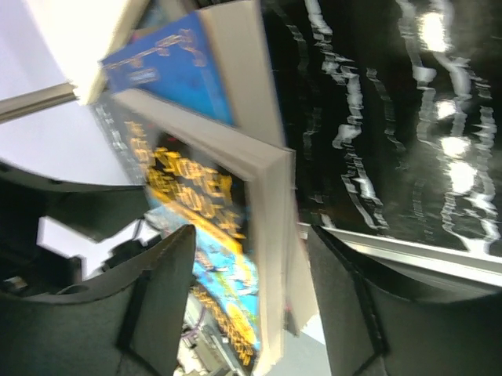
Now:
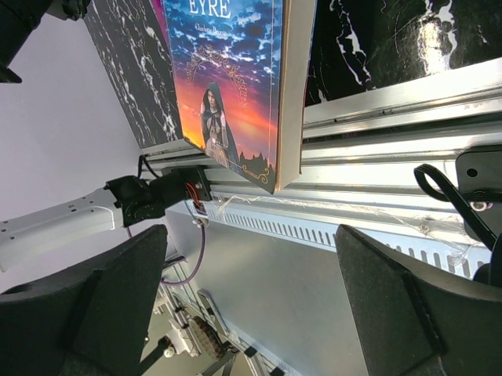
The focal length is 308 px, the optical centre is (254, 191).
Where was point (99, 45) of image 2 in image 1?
hidden
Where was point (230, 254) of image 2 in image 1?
hidden
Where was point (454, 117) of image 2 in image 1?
hidden
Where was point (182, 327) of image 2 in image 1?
[189, 346]
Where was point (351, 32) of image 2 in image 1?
[361, 176]
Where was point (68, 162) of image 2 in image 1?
hidden
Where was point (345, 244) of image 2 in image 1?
on the gripper
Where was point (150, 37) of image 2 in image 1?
hidden
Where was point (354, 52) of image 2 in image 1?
[365, 196]
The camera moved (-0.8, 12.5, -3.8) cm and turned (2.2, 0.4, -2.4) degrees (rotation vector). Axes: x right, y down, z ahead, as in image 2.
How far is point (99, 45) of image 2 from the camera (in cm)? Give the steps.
Same point in image 1: hidden, so can't triangulate
Depth by eye: about 69.6 cm
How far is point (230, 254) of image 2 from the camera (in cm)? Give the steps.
Same point in image 1: hidden, so can't triangulate
Depth by eye: about 62.3 cm
